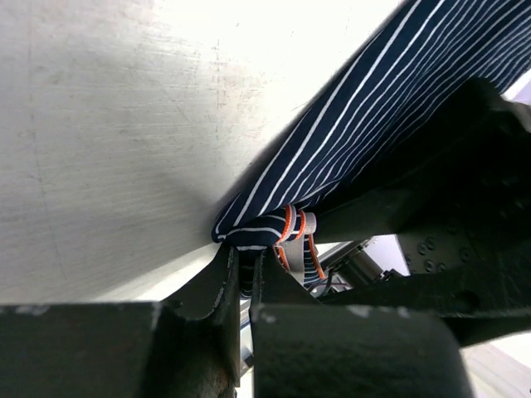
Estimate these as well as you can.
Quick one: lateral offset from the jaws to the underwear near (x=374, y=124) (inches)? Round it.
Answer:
The left/right displacement of the underwear near (x=374, y=124) relative to the tool tip is 2 in to the right.
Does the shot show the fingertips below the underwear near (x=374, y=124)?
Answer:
Yes.
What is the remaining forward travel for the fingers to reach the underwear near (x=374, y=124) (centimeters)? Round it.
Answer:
In the gripper's forward direction, the gap from the tips to the underwear near (x=374, y=124) measures 3 cm.
